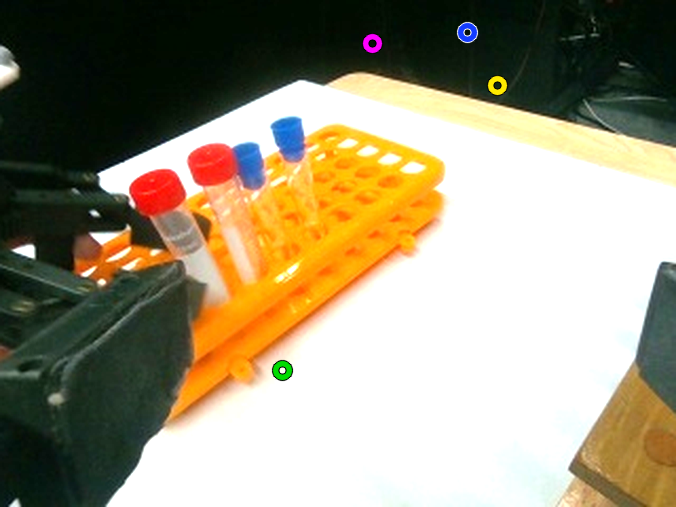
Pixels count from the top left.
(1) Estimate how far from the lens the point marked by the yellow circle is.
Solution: Around 1478 millimetres.
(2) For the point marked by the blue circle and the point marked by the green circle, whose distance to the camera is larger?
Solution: The point marked by the blue circle.
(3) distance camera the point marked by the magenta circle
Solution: Around 1540 millimetres.
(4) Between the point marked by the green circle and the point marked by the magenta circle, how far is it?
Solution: Around 1501 millimetres.
